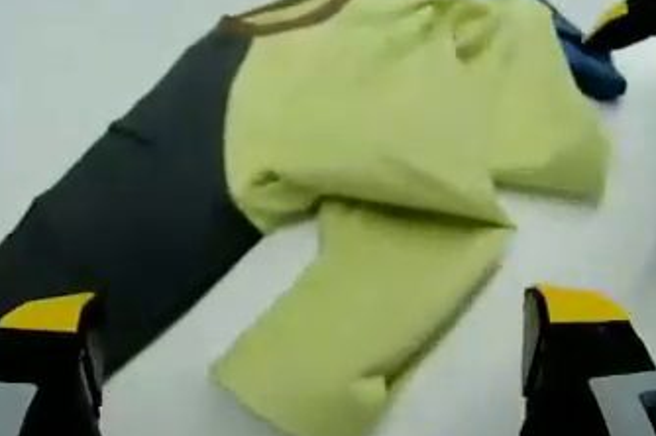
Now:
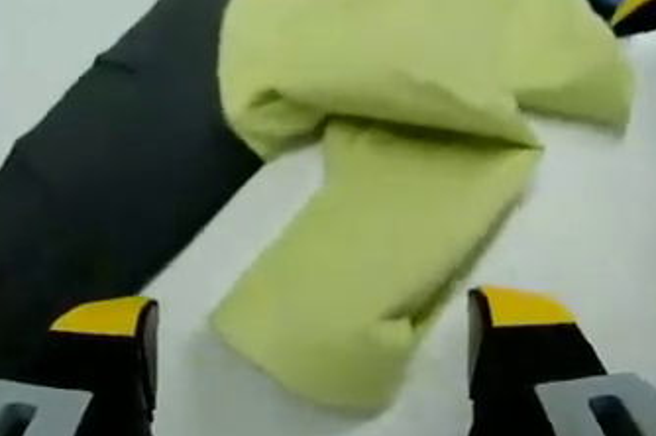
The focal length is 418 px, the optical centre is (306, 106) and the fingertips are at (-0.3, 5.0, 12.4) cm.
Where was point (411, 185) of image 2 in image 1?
[394, 259]
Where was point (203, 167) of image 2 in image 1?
[208, 237]
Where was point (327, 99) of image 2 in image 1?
[320, 181]
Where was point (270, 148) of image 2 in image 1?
[268, 222]
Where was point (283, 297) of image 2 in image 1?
[278, 355]
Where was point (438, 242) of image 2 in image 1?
[416, 310]
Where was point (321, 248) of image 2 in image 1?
[312, 314]
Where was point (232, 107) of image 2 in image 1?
[236, 184]
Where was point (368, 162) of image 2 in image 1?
[357, 237]
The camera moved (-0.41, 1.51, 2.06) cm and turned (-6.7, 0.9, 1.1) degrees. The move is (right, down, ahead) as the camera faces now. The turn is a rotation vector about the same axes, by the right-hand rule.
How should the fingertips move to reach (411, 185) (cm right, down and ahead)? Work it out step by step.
In image 1: (394, 259)
Lens distortion: too large to triangulate
Depth: about 16.1 cm
Right of the camera: about 4.2 cm
Down from the camera: about 3.1 cm
From the fingertips = (right, down, depth) - fingertips = (4.2, 3.1, 16.1) - (-0.3, 5.0, 12.4) = (4.5, -1.9, 3.7) cm
Between the fingers? no
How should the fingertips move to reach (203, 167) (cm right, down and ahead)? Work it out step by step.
In image 1: (208, 237)
Lens distortion: too large to triangulate
Depth: about 18.2 cm
Right of the camera = (x - centre x) * depth / focal length = (203 - 306) * 18.2 / 418 = -4.5 cm
Down from the camera = (y - centre y) * depth / focal length = (167 - 106) * 18.2 / 418 = 2.7 cm
From the fingertips = (right, down, depth) - fingertips = (-4.5, 2.7, 18.2) - (-0.3, 5.0, 12.4) = (-4.2, -2.3, 5.8) cm
Between the fingers? no
